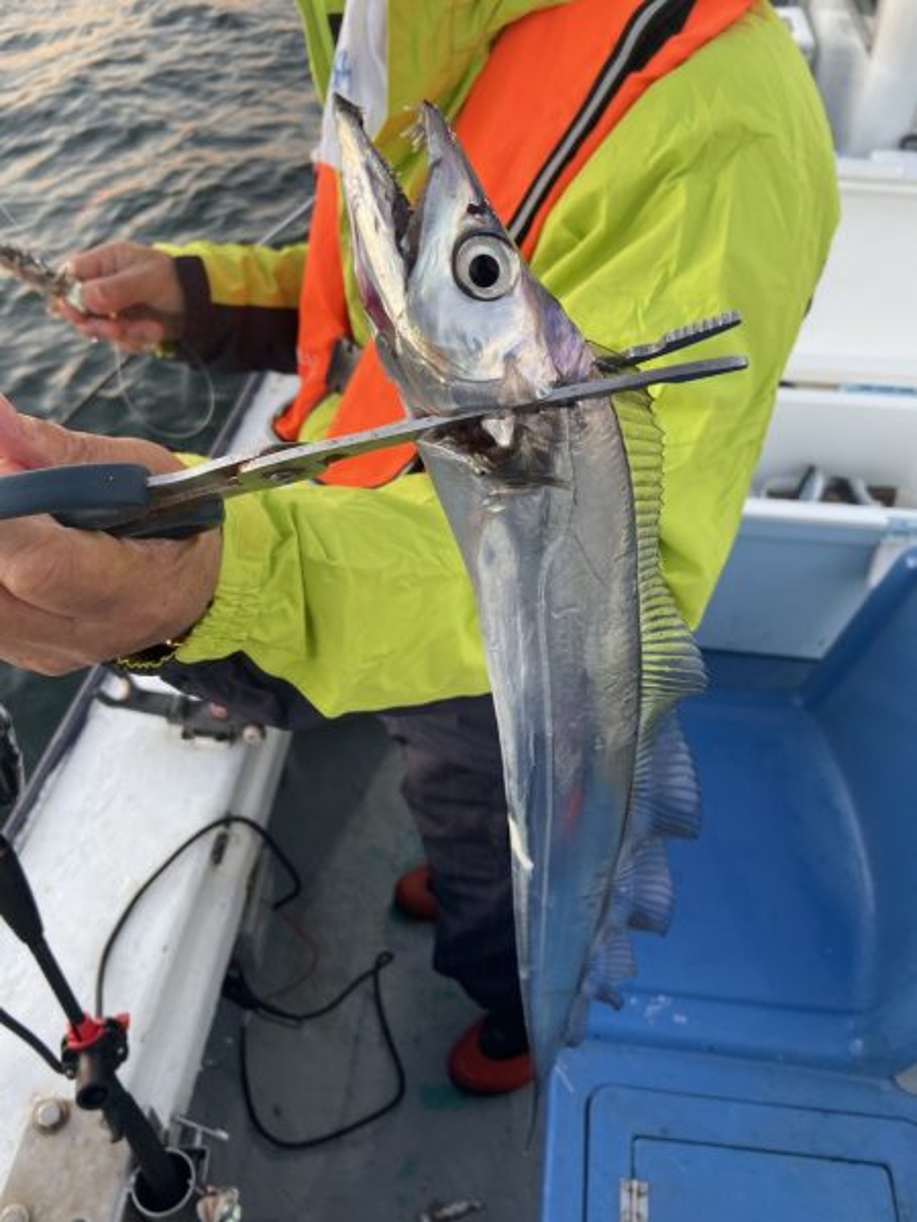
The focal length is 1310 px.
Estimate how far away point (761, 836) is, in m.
2.33
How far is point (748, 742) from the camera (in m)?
2.52
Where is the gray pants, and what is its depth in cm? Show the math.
Pixel: (465, 840)
Opposite edges: (445, 701), (490, 1007)
Apparent size = √((490 − 445)² + (1007 − 701)²) = 309 px
Actual size ≈ 45.0 cm
Depth = focal length × actual size / apparent size = 1310 × 45.0 / 309 = 190.8 cm
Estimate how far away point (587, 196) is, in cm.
146.7
